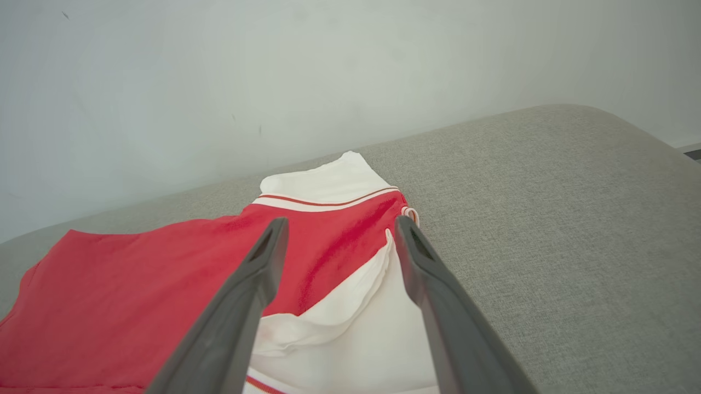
### Which one's further back, the surface at (318, 310) or the surface at (440, 174)?
A: the surface at (318, 310) B: the surface at (440, 174)
B

### So how far is the garment located at (164, 284) from the surface at (426, 185)?
A: 87.2 centimeters B: 59.2 centimeters C: 40.2 centimeters D: 27.3 centimeters
D

### How far is the garment located at (164, 284) from where the picture was taken?
A: 38.6 centimeters B: 24.7 centimeters
B

### Can you tell if the surface at (426, 185) is closer to the camera than the surface at (601, 349)?
A: Yes B: No
B

### distance camera the surface at (498, 308)
A: 9.5 centimeters B: 17.3 centimeters
B

